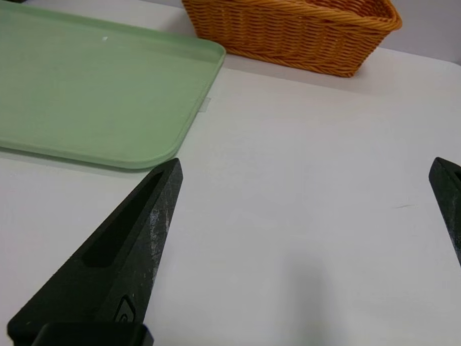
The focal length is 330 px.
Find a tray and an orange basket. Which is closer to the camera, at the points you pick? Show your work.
Tray: at (81, 88), depth ≈ 32.9 cm
Orange basket: at (317, 35), depth ≈ 40.7 cm
Compare the depths: 32.9 < 40.7
Closer to the camera: tray
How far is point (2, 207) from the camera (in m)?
0.21
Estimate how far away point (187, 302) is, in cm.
18.9
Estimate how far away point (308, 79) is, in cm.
43.4
